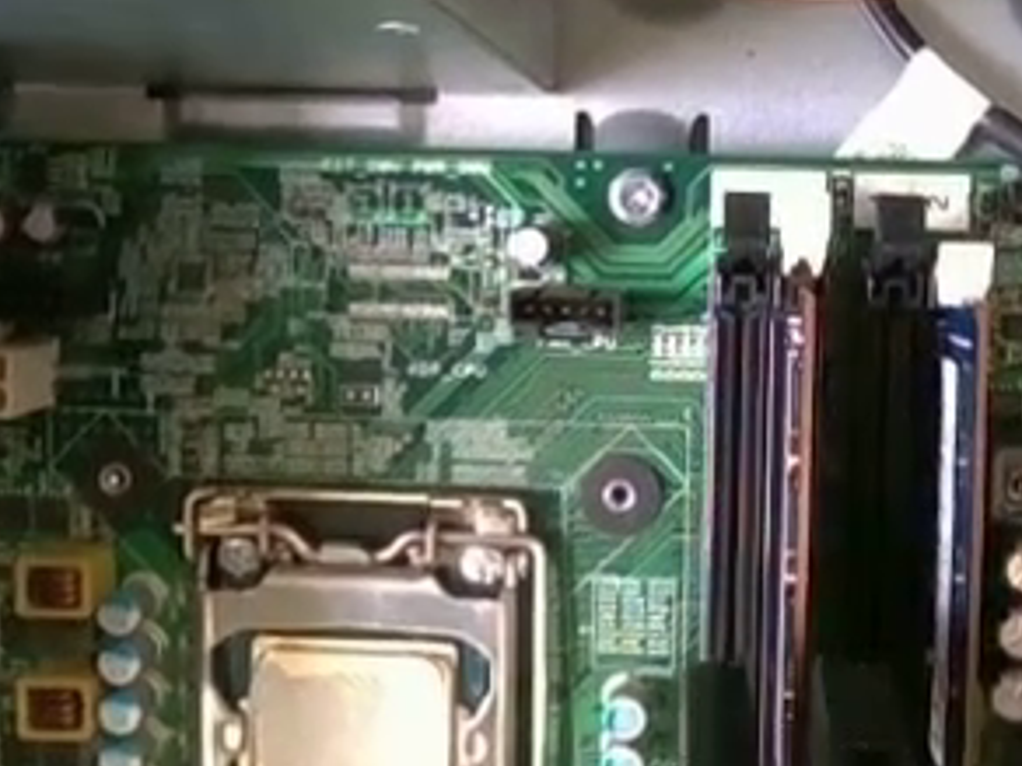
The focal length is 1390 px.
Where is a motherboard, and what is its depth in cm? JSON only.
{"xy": [68, 529], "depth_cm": 20.5}
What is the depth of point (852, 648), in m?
0.181
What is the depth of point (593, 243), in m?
0.201
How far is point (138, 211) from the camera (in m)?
0.203
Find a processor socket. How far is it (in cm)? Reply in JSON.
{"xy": [372, 634], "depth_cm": 20.1}
